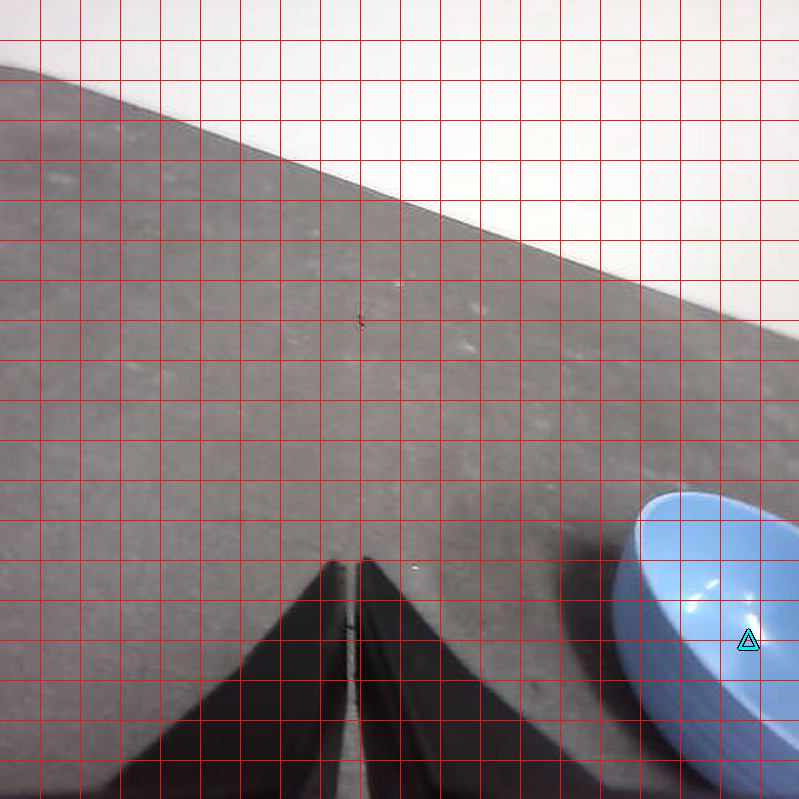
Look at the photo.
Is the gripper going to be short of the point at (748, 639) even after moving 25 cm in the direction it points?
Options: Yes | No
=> No
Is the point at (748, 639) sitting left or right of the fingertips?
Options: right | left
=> right
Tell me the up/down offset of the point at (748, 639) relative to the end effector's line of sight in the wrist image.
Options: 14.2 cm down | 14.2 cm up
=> 14.2 cm down
